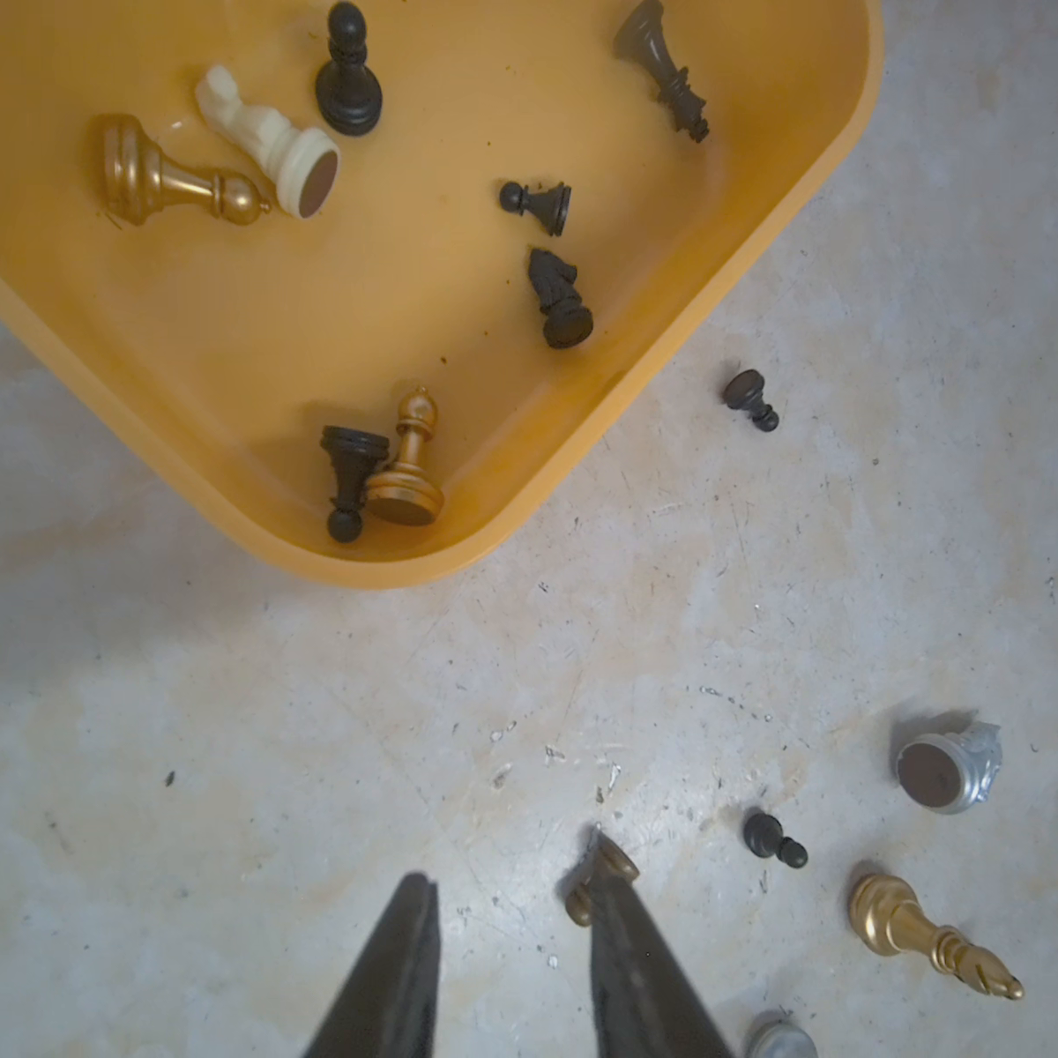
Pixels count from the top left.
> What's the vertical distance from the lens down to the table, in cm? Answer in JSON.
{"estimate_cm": 20.0}
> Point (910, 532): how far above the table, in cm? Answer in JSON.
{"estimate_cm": 0.0}
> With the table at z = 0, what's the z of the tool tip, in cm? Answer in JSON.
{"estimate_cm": 10.7}
